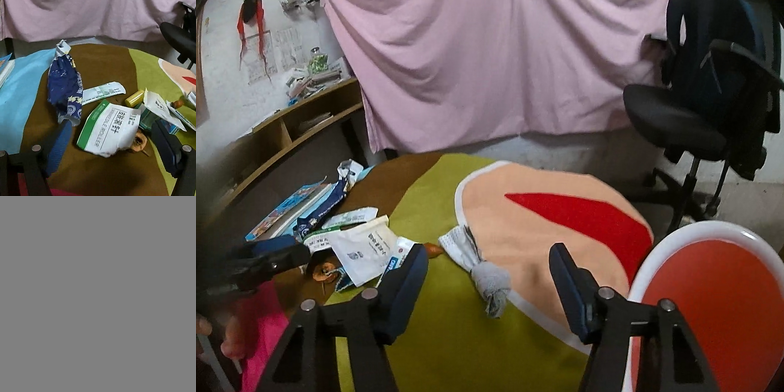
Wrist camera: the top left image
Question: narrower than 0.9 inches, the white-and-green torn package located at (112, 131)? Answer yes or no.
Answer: No.

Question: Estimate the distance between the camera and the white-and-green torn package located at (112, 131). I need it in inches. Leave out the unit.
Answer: 4.8

